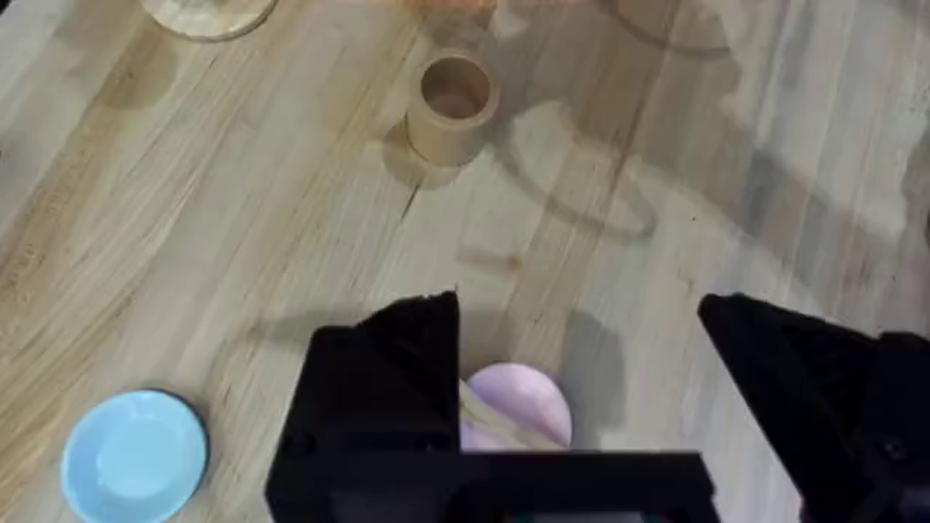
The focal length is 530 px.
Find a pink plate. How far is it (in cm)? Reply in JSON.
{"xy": [531, 395], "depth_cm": 34.5}
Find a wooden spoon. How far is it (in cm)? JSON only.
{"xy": [494, 422], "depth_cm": 33.4}
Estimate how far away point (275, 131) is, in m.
0.373
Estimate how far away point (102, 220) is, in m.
0.346
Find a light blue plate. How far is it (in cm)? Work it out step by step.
Pixel: (134, 453)
Opposite edges: (61, 456), (208, 456)
Apparent span = 208 − 61 = 147 px
Real span ≈ 8.1 cm
Distance = focal length × real span / apparent span = 530 × 8.1 / 147 = 29.2 cm
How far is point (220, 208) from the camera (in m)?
0.357
